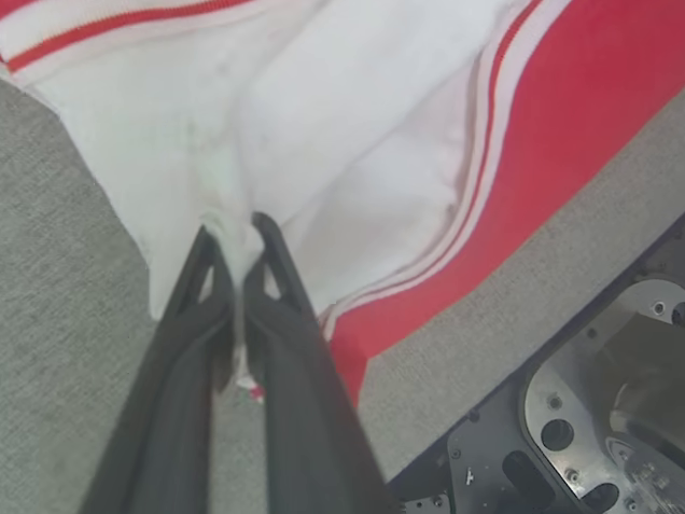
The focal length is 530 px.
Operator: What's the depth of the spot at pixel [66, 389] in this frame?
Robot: Approximately 17.0 cm
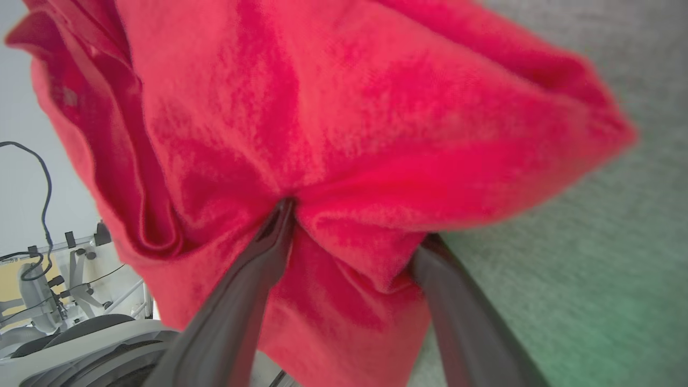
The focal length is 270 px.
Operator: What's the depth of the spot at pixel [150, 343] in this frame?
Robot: Approximately 27.5 cm
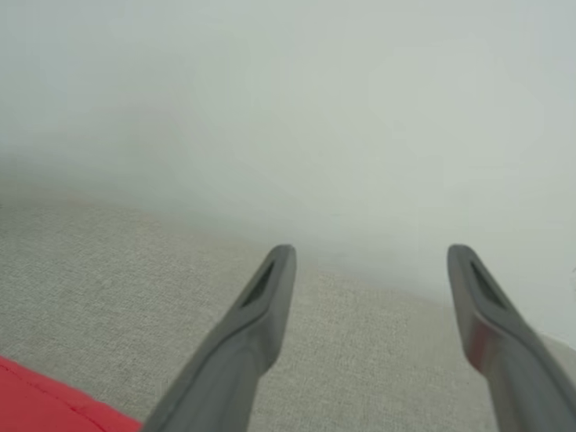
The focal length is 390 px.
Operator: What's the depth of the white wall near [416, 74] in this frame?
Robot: Approximately 44.0 cm
